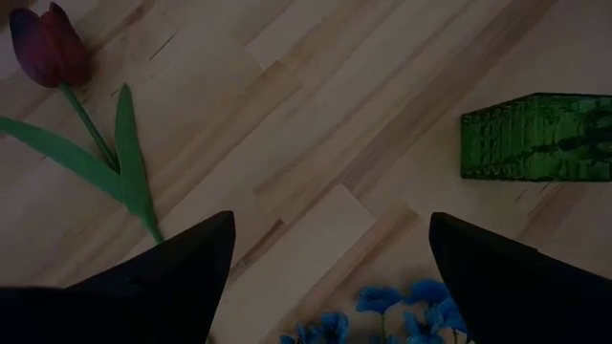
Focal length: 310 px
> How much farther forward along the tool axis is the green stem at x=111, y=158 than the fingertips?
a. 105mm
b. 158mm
a
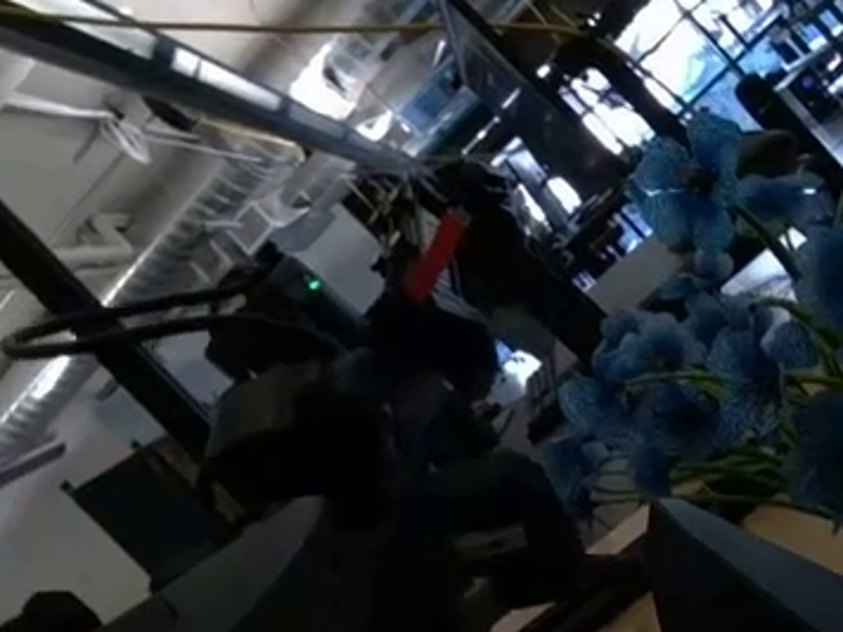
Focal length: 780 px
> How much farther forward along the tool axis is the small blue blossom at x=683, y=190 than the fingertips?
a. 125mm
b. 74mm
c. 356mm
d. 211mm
a
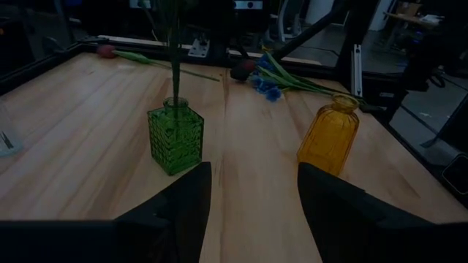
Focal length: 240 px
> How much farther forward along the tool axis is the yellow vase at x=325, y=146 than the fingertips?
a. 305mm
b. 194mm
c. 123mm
b
